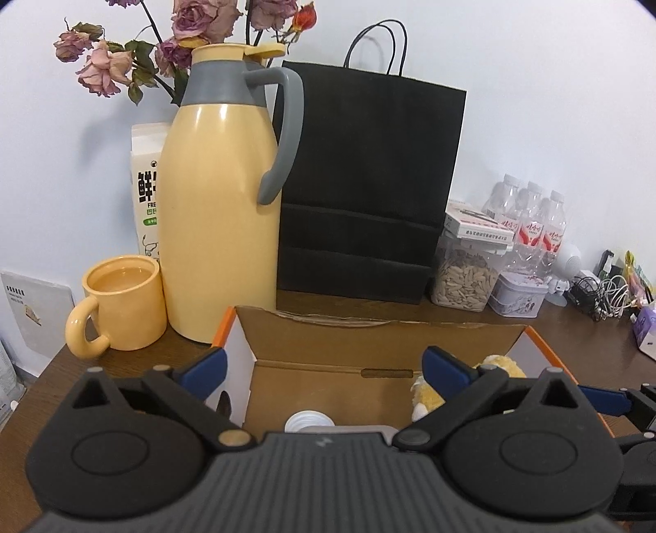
* **viewer distance to the point at (170, 356):** 29.4 centimeters
* **distance from camera to the point at (64, 260):** 57.0 centimeters
* **d(the point at (406, 133), the point at (491, 133)):** 22.6 centimeters
* **true distance the point at (119, 300) to the point at (64, 260):** 55.6 centimeters
* **far object the point at (119, 300) vs the point at (491, 133):** The point at (491, 133)
* **the point at (406, 133) range from camera:** 36.6 centimeters
* **the point at (488, 239) depth estimate:** 37.9 centimeters
* **viewer distance to the point at (516, 326):** 30.1 centimeters
